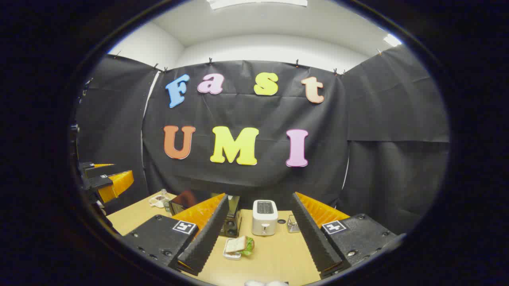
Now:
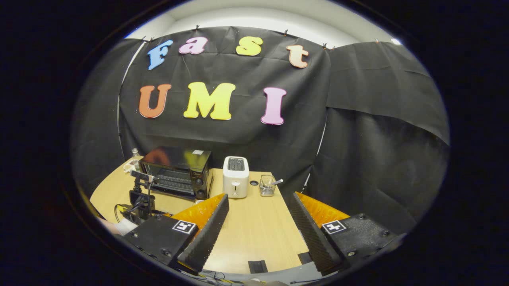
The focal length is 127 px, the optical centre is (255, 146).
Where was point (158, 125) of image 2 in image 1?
[185, 167]
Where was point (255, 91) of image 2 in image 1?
[278, 135]
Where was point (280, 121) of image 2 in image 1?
[305, 163]
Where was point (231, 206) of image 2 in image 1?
[260, 246]
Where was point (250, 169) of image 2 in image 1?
[278, 210]
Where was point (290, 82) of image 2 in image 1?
[311, 121]
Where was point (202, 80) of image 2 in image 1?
[225, 124]
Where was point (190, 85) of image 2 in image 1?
[214, 130]
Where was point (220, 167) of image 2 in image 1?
[249, 208]
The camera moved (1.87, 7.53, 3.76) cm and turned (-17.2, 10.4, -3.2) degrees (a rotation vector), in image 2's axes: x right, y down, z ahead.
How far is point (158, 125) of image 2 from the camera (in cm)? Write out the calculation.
Same point in image 1: (185, 167)
Lens distortion: too large to triangulate
Depth ≈ 78.9 cm
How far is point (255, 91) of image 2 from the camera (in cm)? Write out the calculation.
Same point in image 1: (278, 135)
Lens distortion: too large to triangulate
Depth ≈ 82.0 cm
